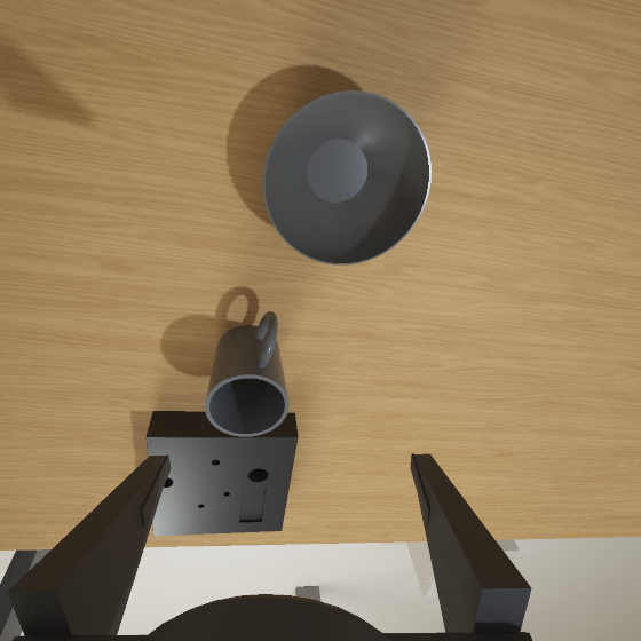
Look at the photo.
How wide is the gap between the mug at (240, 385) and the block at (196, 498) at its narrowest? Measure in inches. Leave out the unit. 2
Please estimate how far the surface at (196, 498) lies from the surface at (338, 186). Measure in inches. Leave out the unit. 16
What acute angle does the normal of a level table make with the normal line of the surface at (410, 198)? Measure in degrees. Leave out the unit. 62
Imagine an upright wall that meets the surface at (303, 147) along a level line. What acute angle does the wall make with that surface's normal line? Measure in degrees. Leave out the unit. 39
